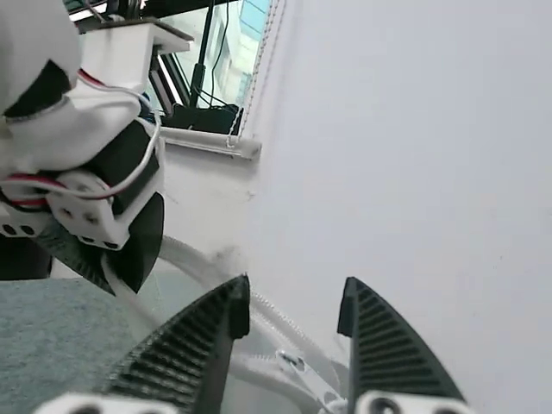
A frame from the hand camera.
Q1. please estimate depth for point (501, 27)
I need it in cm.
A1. Seen from the camera, point (501, 27) lies at a depth of 44.4 cm.

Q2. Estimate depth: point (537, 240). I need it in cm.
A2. As far as I can tell, point (537, 240) is 38.2 cm from the camera.

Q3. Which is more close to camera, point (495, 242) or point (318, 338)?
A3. Comparing point (495, 242) with point (318, 338), the nearer to the camera is point (495, 242).

